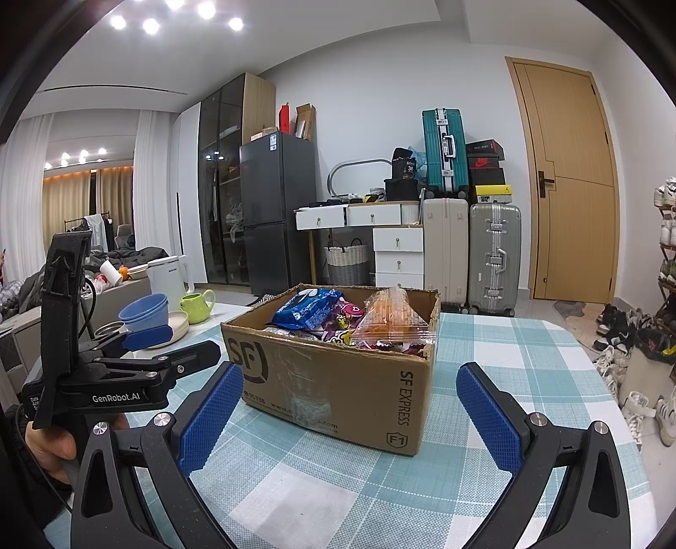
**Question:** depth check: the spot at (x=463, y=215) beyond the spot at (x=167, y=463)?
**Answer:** Yes.

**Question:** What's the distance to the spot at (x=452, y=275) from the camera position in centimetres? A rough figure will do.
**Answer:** 177

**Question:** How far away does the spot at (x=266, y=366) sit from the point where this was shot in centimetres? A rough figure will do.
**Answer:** 22

